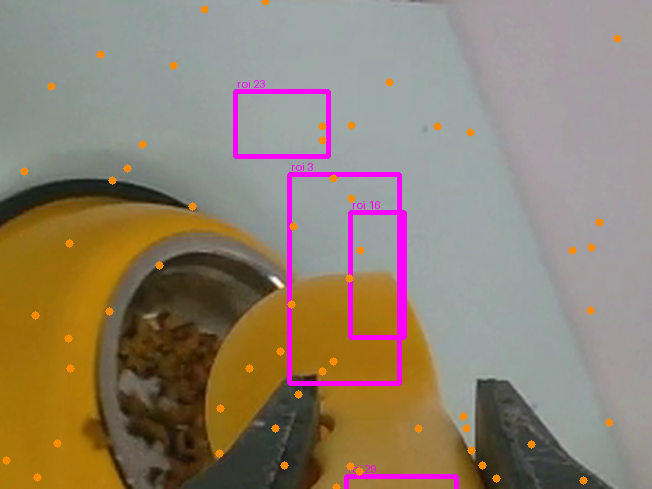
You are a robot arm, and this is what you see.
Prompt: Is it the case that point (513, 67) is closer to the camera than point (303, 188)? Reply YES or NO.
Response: NO

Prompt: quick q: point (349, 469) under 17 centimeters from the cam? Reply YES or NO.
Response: YES

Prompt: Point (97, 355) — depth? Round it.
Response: 33 centimeters

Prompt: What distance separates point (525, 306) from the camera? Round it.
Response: 70 centimeters

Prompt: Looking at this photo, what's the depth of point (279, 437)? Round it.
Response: 12 centimeters

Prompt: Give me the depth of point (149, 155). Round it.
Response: 45 centimeters

